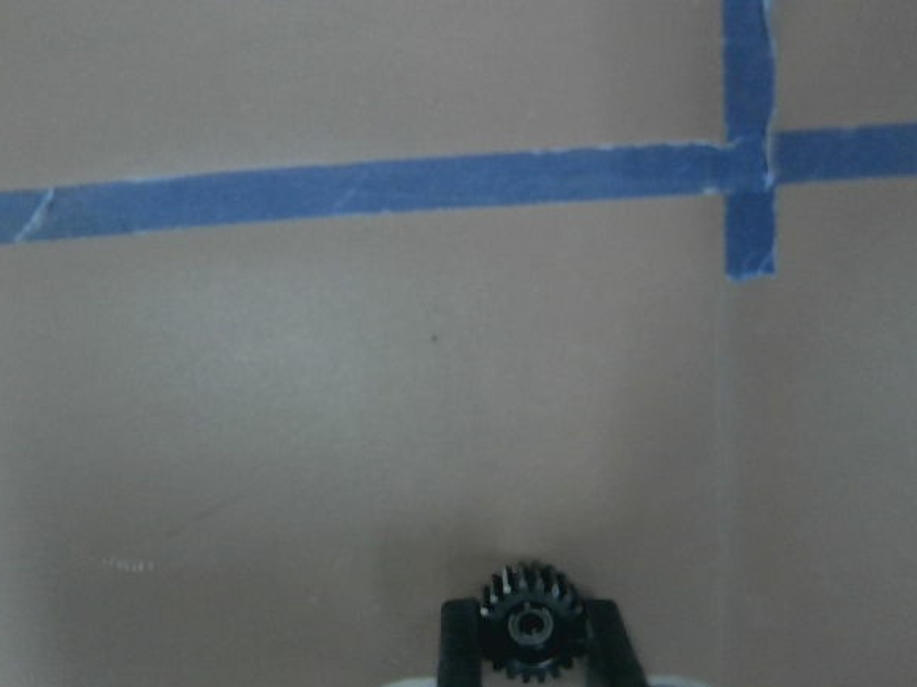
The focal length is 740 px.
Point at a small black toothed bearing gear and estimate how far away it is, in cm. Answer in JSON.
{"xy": [532, 606], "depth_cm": 14.8}
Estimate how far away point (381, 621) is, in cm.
15.6
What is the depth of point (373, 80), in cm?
14.0
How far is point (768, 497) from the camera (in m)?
0.151
